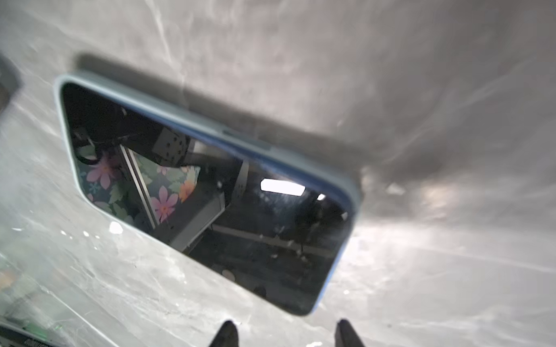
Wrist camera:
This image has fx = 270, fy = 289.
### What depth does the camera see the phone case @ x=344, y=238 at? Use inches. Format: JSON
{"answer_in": 4.7}

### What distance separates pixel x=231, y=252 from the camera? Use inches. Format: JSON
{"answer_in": 5.8}

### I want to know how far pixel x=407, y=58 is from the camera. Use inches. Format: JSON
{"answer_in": 3.4}

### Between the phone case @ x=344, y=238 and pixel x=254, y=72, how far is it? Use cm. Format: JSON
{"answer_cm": 7.6}

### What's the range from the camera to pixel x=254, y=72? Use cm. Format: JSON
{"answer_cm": 10.4}

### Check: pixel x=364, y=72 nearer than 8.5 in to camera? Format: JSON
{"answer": true}

